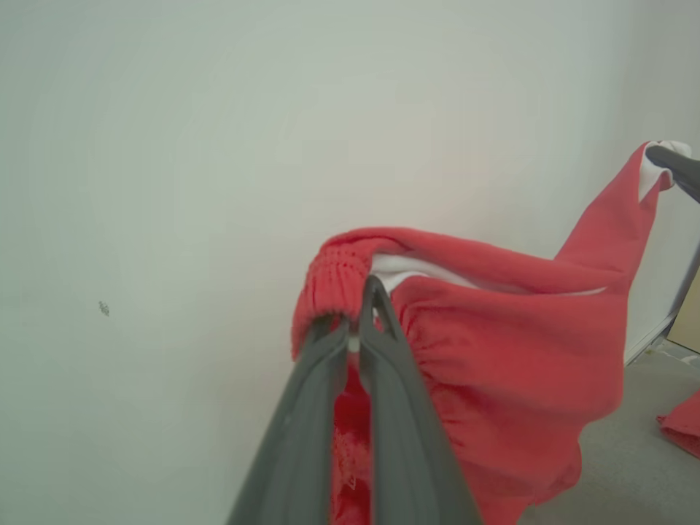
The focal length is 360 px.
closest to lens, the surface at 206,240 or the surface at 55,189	the surface at 55,189
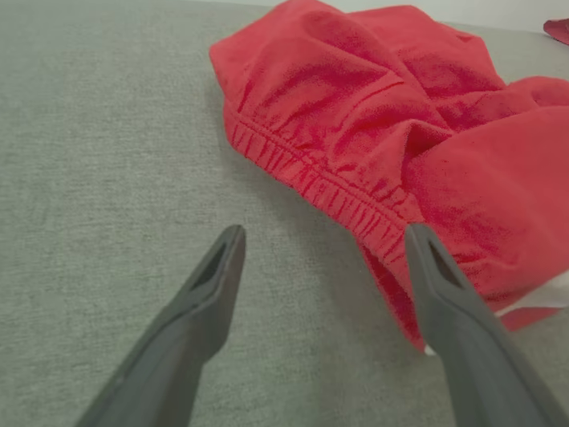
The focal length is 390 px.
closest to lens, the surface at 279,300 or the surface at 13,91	the surface at 279,300
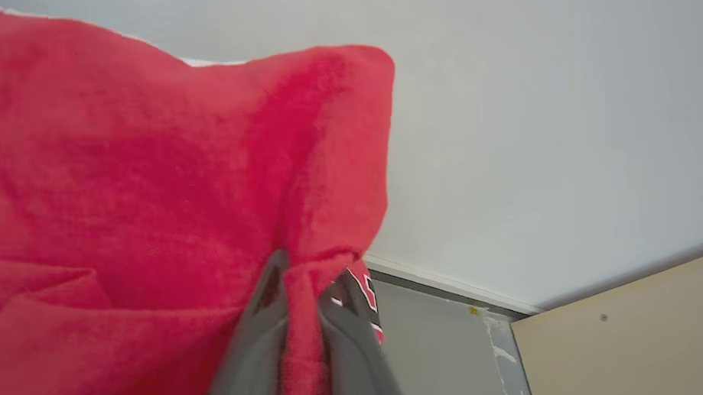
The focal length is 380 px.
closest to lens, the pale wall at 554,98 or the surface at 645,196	the pale wall at 554,98
